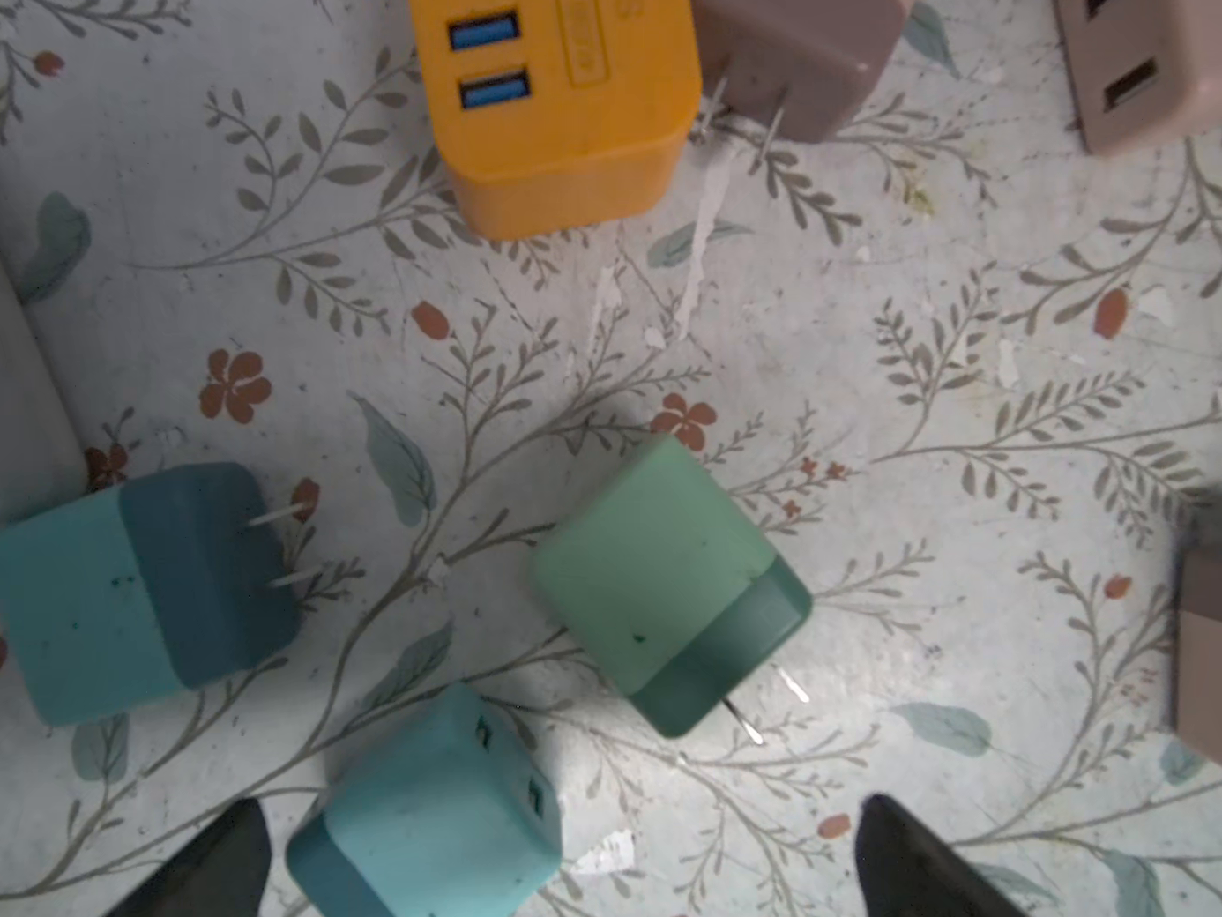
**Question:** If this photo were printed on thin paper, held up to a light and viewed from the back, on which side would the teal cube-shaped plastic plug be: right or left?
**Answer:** right

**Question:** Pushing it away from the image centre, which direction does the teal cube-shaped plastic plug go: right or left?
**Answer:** left

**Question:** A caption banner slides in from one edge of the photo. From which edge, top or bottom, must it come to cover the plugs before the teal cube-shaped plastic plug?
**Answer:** top

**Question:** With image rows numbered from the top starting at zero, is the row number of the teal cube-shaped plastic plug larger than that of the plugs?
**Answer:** yes

